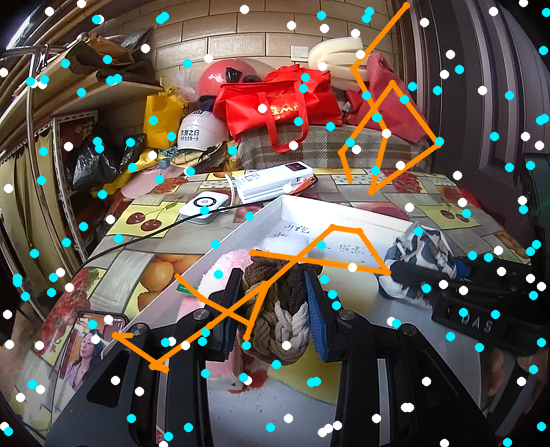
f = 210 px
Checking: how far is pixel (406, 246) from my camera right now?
0.150 m
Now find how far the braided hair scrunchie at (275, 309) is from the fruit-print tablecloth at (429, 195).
0.530 m
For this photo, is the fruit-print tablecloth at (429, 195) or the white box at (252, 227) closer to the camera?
the white box
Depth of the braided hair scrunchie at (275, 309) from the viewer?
0.097 m
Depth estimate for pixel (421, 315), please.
0.157 m
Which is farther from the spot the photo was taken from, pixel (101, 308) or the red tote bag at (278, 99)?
the red tote bag at (278, 99)
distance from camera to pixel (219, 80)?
0.609 m
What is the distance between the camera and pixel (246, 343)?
0.090 m
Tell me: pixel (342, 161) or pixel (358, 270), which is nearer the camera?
pixel (358, 270)
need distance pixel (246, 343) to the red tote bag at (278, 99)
0.654 m
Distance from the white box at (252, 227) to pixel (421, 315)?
0.214 m
